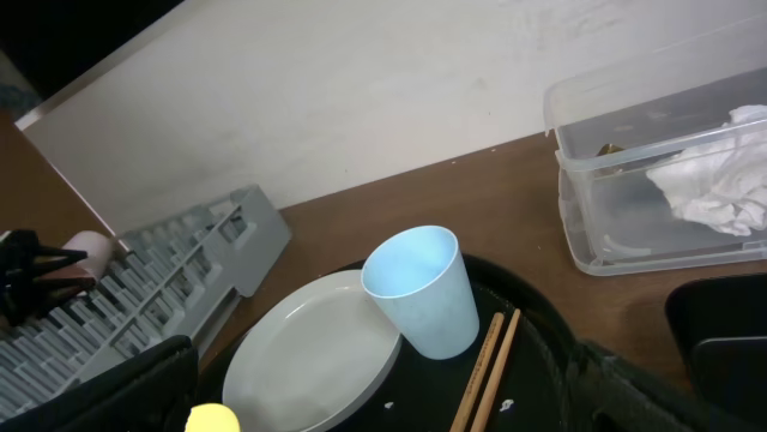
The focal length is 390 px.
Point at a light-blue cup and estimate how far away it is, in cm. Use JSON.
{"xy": [435, 307], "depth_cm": 26.5}
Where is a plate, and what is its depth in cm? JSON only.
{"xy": [315, 355], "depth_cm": 37.3}
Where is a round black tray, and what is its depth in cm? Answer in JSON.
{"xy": [422, 388], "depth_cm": 29.1}
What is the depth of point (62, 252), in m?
0.561
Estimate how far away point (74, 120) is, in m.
0.807
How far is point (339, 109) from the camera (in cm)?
63.4
